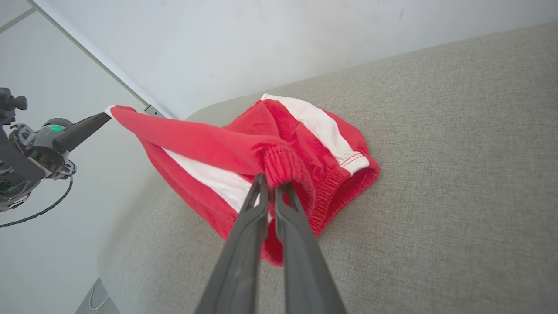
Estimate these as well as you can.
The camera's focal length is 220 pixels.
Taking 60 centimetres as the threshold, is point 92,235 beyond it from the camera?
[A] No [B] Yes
B
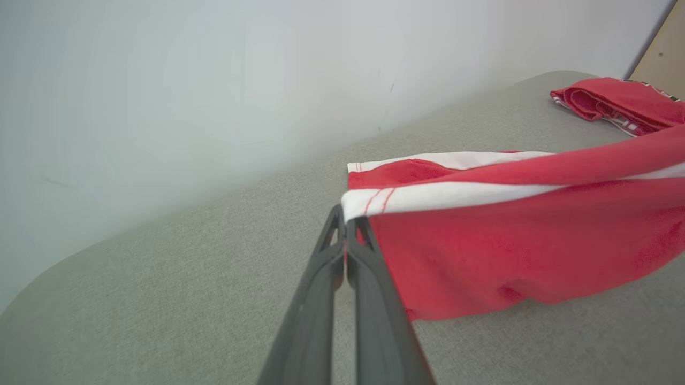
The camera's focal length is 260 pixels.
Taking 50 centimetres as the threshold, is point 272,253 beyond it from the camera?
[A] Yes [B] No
B
